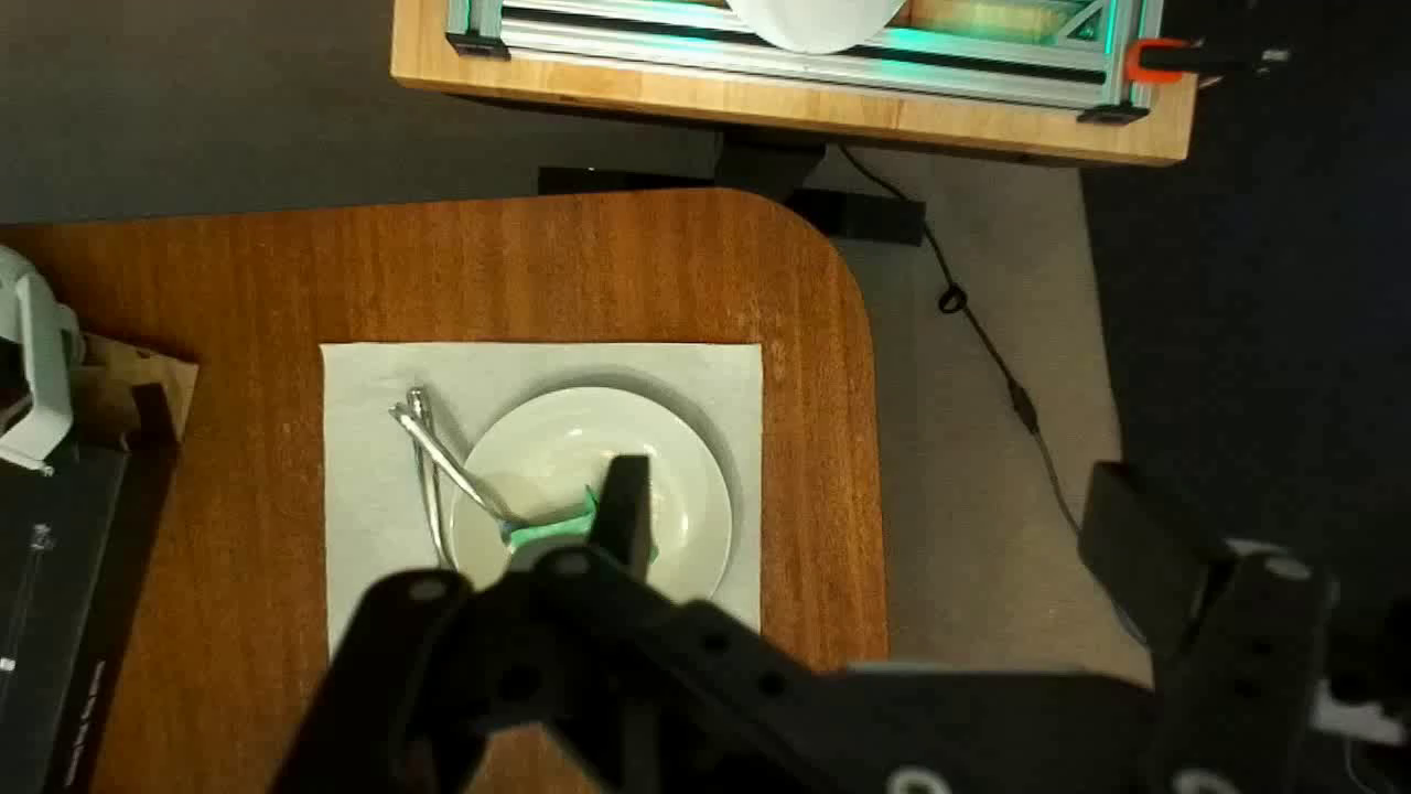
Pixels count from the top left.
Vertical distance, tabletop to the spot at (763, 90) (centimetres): 2.6
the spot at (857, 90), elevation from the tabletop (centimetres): 2.8
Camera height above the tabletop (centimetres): 66.2
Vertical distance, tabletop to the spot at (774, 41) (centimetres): 6.0
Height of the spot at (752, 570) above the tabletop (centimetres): 0.0
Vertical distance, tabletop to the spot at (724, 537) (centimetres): 2.2
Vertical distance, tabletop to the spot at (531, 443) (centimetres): 2.1
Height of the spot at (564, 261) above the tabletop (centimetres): 0.0
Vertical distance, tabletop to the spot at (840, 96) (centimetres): 2.7
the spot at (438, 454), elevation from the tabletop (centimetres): 1.7
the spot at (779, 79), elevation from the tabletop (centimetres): 2.9
